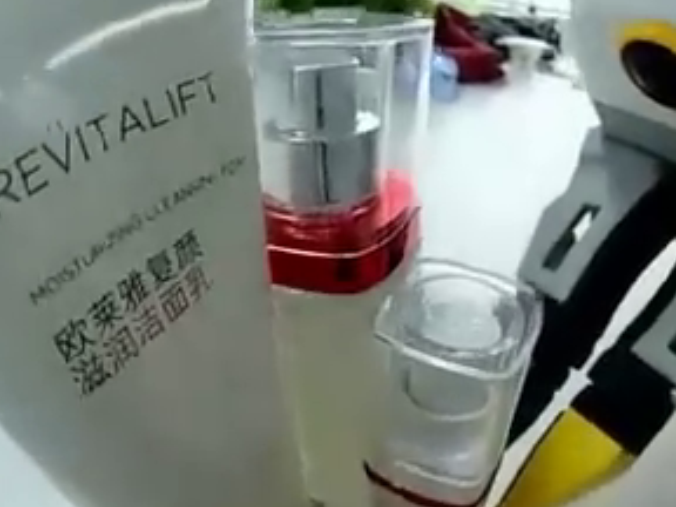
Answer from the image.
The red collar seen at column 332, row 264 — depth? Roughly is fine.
~9 centimeters
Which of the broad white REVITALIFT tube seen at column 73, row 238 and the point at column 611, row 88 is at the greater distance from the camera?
the point at column 611, row 88
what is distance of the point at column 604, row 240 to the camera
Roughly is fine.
~14 centimeters
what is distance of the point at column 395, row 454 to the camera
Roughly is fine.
~9 centimeters
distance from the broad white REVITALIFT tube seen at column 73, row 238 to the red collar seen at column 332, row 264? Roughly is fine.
~5 centimeters
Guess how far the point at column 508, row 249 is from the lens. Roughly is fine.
~33 centimeters
